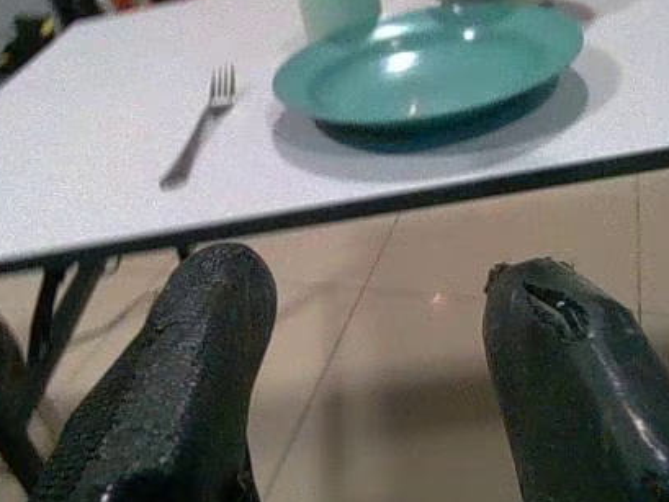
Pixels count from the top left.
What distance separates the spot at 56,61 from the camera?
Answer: Around 79.5cm.
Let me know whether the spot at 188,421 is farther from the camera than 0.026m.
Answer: Yes.
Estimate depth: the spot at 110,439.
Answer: Around 6.1cm.
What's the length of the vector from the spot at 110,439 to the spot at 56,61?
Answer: Around 84.1cm.
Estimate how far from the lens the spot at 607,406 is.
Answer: Around 6.5cm.
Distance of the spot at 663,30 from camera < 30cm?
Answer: No.
